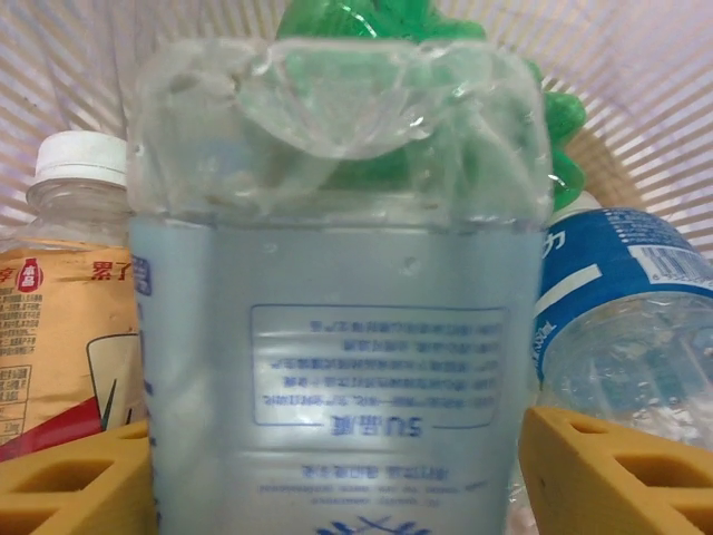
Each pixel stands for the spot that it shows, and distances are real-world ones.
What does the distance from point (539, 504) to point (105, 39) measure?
177 millimetres

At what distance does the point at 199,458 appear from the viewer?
61mm

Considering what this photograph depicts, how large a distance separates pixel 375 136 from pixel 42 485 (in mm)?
74

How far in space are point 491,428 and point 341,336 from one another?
25mm

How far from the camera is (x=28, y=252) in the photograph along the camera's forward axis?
0.10 meters

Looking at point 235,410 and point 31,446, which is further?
point 31,446

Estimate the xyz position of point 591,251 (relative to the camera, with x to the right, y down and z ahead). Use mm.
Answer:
(81, -6, 148)

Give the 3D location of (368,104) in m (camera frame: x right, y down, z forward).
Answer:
(0.002, -0.022, 0.058)

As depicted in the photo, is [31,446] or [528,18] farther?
[528,18]

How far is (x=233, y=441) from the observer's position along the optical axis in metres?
0.06

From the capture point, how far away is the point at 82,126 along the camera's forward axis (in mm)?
147

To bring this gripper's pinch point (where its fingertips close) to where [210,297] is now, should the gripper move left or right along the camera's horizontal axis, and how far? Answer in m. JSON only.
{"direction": "left", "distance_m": 0.021}

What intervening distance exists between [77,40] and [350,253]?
0.13 metres

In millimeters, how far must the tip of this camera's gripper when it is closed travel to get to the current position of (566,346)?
81

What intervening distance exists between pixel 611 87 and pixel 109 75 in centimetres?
19.2

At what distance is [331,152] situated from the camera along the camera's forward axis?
58 millimetres

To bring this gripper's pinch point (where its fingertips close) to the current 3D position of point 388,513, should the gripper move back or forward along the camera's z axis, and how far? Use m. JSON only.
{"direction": "back", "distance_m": 0.036}

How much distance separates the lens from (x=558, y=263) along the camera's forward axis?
0.505 ft

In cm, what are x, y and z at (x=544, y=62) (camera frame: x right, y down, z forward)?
(8.1, -8.6, 18.2)

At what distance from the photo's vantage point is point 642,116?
17.6 centimetres

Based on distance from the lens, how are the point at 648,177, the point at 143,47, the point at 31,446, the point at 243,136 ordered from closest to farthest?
the point at 243,136 < the point at 31,446 < the point at 143,47 < the point at 648,177

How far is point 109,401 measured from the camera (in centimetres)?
9.5

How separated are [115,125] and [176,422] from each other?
0.14 m

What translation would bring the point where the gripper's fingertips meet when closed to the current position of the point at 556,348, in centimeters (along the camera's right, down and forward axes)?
(6.4, -0.9, 4.7)

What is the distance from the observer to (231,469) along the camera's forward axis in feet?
0.20

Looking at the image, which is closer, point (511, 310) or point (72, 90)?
point (511, 310)

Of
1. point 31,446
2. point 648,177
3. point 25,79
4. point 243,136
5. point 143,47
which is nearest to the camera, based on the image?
point 243,136
